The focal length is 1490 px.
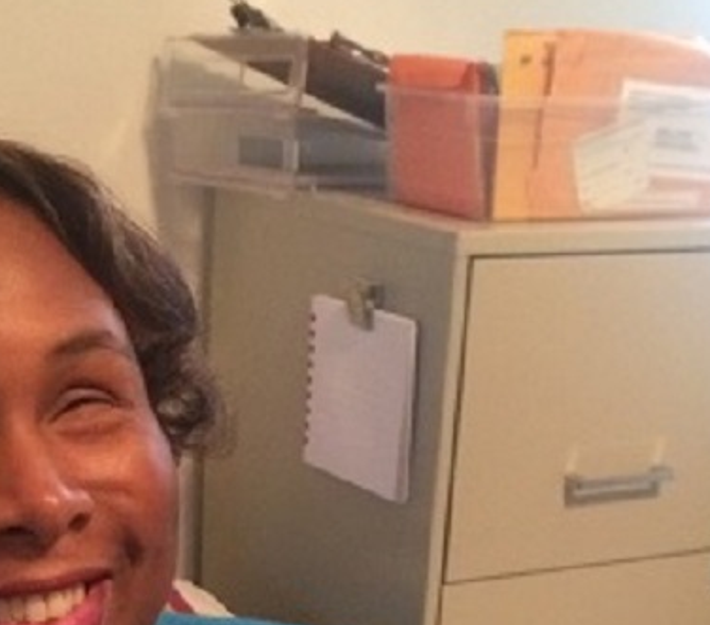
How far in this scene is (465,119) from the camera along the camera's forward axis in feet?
4.39

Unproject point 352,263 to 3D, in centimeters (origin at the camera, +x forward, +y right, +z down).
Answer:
(140, 0, -5)

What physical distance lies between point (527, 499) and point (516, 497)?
0.01m

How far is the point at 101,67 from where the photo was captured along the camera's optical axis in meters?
1.57

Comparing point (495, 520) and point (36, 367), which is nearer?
point (36, 367)

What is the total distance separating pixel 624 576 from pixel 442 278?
0.37m

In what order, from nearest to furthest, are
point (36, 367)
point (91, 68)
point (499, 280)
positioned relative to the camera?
point (36, 367) < point (499, 280) < point (91, 68)

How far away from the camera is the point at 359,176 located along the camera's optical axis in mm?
1521

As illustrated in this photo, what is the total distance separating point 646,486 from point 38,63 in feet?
2.44

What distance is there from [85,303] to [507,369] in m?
0.53

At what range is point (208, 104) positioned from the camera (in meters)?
1.59

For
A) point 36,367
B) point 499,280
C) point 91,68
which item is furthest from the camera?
point 91,68

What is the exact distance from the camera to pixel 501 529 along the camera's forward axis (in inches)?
52.8

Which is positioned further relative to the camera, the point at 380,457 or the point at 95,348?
the point at 380,457

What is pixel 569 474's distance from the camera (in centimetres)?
136

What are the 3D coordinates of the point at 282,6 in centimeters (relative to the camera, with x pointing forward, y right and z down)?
(166, -8, -34)

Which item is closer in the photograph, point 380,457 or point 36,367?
point 36,367

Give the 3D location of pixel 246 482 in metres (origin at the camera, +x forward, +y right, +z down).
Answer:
(1.61, -0.12, 0.18)

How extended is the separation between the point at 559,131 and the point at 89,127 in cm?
52

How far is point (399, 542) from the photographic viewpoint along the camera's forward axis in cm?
136

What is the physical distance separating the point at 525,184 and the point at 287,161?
276 mm

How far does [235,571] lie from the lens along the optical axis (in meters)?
1.64

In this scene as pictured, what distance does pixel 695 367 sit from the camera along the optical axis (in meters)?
1.41
